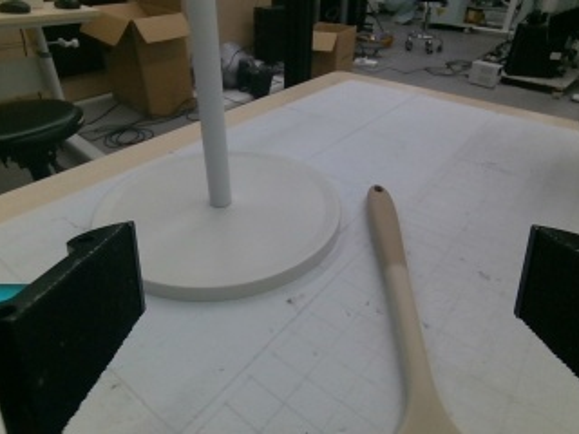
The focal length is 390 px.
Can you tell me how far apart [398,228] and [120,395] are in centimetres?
22.2

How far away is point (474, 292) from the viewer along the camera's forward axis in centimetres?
27.6

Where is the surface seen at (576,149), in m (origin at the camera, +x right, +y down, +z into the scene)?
(0.354, -0.084, 0.480)

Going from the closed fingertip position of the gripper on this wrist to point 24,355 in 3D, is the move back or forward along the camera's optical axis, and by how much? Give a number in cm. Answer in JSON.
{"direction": "back", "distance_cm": 6.0}

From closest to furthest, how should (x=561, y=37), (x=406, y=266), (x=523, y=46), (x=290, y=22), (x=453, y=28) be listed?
(x=406, y=266) → (x=561, y=37) → (x=290, y=22) → (x=523, y=46) → (x=453, y=28)

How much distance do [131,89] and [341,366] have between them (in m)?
2.353

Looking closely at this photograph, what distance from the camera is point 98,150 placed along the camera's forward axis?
1.719 meters

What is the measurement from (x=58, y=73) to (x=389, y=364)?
2.660 m

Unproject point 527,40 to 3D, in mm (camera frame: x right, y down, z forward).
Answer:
(1678, -1244, 2745)

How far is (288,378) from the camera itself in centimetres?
21.8

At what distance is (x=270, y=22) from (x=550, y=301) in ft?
10.943

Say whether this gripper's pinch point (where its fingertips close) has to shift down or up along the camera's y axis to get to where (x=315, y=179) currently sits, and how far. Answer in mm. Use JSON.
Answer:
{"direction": "up", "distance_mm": 43}

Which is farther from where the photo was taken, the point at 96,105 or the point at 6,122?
the point at 96,105

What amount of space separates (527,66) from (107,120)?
288.3 cm

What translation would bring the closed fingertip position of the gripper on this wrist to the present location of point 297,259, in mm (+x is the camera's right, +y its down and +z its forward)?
(-4, 23, 170)

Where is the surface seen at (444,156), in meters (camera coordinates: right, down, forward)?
(0.180, -0.070, 0.456)

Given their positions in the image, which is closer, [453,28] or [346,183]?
[346,183]

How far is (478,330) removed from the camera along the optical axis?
0.248m

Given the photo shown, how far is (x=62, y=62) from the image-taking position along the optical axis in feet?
7.488

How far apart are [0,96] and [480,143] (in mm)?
1878

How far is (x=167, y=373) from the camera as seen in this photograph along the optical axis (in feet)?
0.716

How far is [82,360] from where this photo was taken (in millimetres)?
67

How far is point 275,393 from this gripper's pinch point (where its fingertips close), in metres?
0.132

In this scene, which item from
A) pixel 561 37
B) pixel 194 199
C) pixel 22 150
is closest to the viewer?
pixel 194 199

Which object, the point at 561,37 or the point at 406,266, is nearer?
the point at 406,266

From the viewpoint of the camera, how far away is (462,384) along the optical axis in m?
0.217

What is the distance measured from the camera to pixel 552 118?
613 mm
